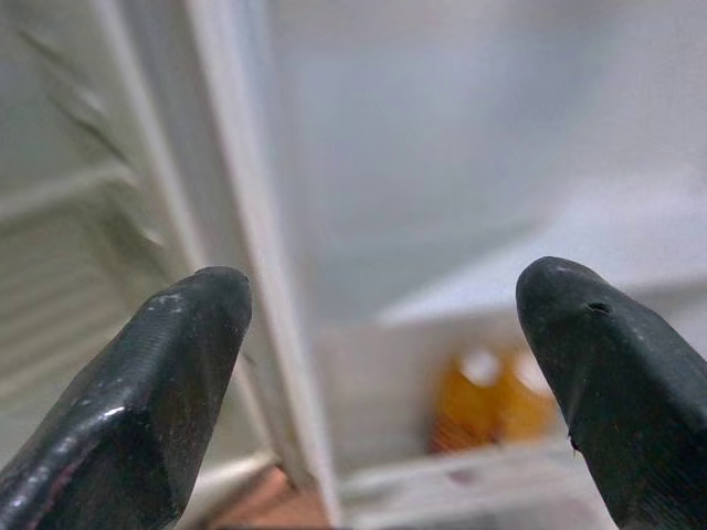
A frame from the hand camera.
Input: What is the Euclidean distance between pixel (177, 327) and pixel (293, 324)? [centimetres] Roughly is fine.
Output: 20
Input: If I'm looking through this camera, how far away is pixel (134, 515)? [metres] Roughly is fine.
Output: 0.06
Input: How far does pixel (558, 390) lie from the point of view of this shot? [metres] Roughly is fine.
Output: 0.08
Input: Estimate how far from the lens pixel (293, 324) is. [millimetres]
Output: 264
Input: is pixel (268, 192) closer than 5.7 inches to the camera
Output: nope
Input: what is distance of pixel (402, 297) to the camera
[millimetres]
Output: 287
